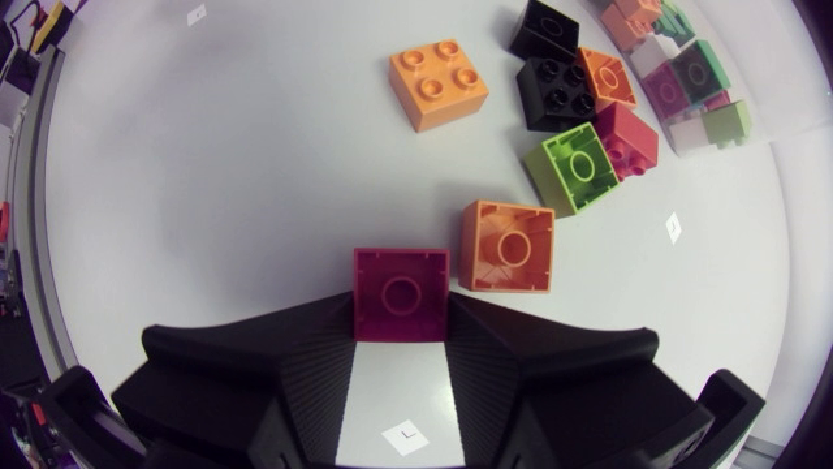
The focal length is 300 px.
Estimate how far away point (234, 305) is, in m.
0.112
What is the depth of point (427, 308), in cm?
10.0
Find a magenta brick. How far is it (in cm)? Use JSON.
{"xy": [400, 275], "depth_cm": 10.1}
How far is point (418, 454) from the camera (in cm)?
10.8
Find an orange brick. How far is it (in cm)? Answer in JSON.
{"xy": [437, 85], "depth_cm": 10.7}
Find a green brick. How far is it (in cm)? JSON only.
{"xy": [568, 164], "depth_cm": 10.7}
